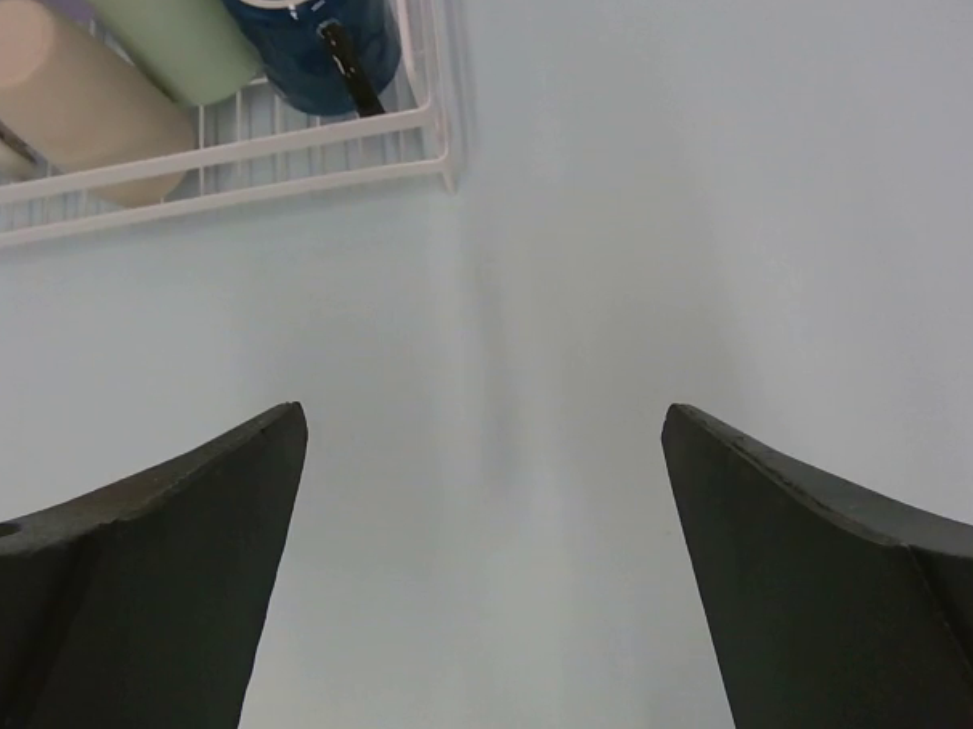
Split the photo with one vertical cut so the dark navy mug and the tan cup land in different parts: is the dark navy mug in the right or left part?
right
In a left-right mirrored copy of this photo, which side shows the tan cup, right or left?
right
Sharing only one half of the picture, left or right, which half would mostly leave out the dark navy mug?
right
